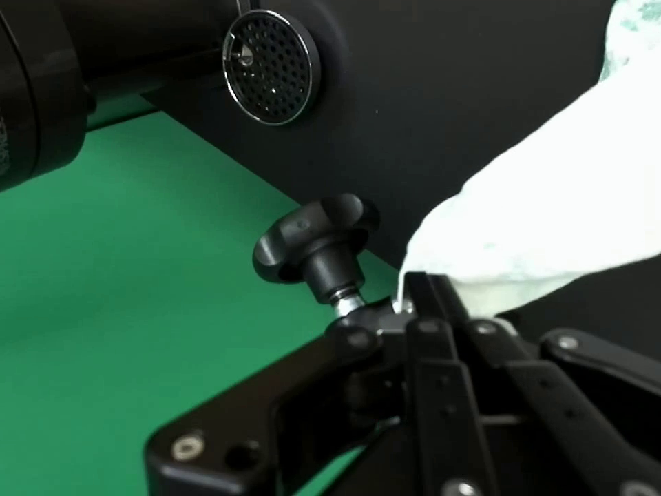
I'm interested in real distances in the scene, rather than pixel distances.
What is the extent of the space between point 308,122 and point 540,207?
0.32m

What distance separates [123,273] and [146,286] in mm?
32

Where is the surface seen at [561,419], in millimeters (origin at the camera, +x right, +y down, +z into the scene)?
(40, 30, 87)

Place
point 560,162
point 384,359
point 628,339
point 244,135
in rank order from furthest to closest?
point 244,135 > point 628,339 > point 560,162 > point 384,359

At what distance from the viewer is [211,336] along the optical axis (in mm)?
595

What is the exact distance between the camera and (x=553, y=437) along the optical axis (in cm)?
8.3

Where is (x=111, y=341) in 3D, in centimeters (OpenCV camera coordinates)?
(-23.8, 10.1, 55.1)

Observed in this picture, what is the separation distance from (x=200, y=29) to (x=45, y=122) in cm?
17.5

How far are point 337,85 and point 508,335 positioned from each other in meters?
0.35

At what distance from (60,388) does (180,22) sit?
363 millimetres

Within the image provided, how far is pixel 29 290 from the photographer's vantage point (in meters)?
0.56

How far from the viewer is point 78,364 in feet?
1.71

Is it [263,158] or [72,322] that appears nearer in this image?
[263,158]

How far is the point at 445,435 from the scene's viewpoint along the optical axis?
8.1 cm

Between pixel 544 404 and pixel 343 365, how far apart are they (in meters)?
0.04

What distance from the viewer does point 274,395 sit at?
99 mm

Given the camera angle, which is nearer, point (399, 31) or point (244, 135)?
point (399, 31)

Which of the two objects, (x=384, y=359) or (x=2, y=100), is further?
(x=2, y=100)

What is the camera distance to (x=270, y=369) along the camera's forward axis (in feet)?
0.36

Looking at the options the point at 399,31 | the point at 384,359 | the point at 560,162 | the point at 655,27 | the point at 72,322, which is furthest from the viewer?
the point at 72,322

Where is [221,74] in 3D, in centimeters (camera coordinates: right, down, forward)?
(-10.2, -16.3, 47.6)

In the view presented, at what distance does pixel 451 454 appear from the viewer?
2.96 inches

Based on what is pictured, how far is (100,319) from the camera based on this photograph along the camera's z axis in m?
0.56
